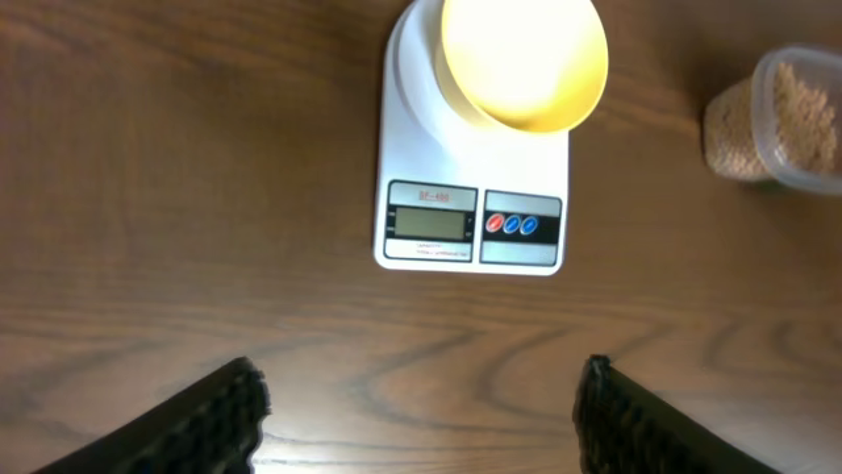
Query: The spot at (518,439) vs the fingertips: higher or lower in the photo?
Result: In the photo, the spot at (518,439) appears lower than the fingertips.
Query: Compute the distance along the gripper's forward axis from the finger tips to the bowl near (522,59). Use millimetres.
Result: 269 mm from the fingertips.
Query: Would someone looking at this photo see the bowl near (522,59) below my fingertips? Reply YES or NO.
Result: NO.
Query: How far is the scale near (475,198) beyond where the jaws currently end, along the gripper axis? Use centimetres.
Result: Around 22.7 cm forward.
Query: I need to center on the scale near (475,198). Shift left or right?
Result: Right.
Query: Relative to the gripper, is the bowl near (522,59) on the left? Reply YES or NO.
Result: NO
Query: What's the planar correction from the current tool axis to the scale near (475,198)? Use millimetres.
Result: It's 38 mm right and 41 mm down.
